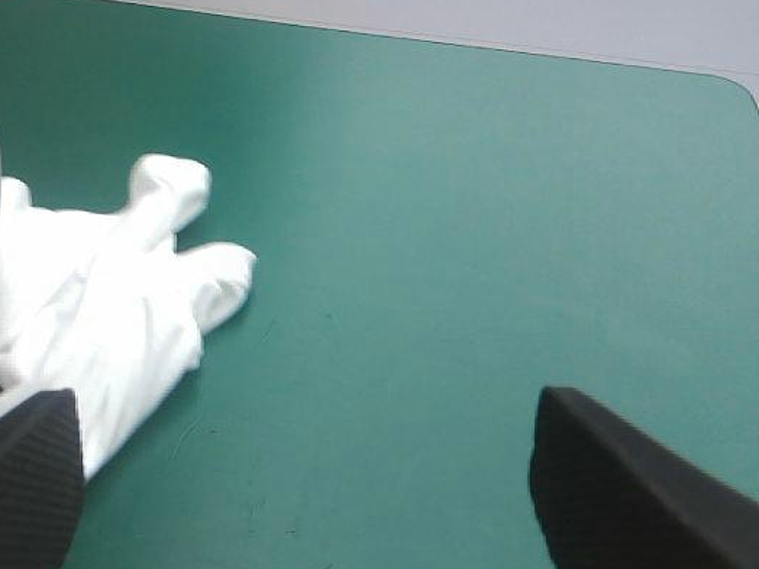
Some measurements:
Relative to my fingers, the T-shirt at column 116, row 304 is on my left.
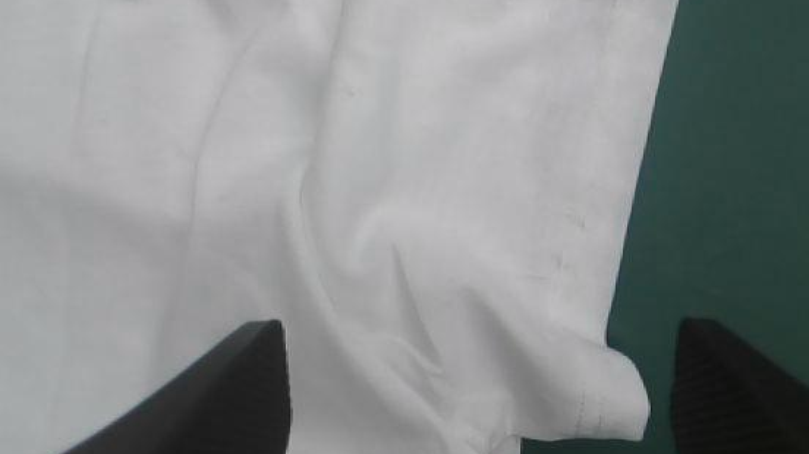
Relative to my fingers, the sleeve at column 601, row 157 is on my right.
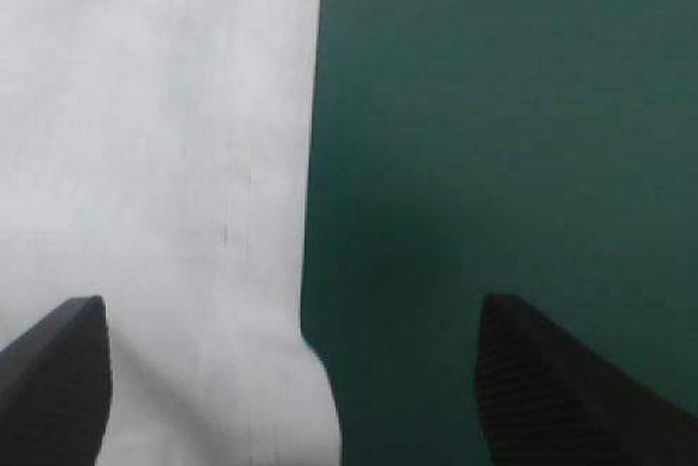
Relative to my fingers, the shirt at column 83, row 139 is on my left.
